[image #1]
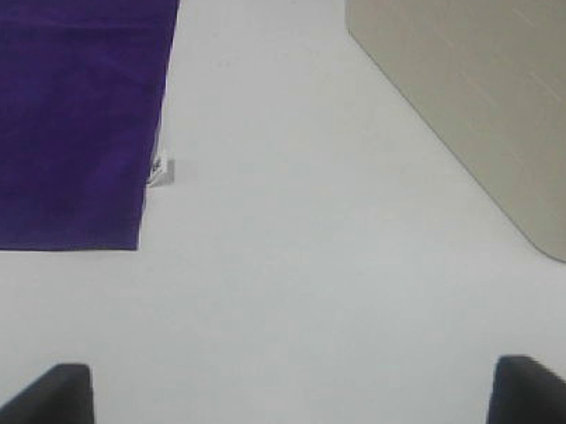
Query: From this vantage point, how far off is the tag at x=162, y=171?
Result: Depth: 485 mm.
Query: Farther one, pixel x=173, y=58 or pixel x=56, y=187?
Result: Pixel x=173, y=58 is farther.
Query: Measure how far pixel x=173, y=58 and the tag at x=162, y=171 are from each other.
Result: Roughly 130 mm.
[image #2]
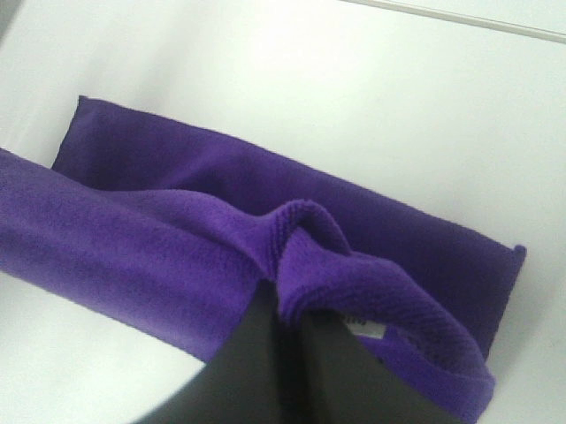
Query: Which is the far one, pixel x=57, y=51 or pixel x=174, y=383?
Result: Pixel x=57, y=51 is further away.
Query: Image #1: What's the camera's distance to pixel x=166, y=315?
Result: Close to 409 mm.
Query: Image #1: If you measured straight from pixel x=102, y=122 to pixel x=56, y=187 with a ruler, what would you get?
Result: Roughly 68 mm in a straight line.
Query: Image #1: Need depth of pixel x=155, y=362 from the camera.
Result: Somewhere near 388 mm.
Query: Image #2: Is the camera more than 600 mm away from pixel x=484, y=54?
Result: Nope
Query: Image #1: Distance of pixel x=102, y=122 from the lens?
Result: Looks like 511 mm.
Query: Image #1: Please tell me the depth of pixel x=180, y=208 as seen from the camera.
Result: 465 mm.
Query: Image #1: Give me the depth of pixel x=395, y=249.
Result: Roughly 448 mm.
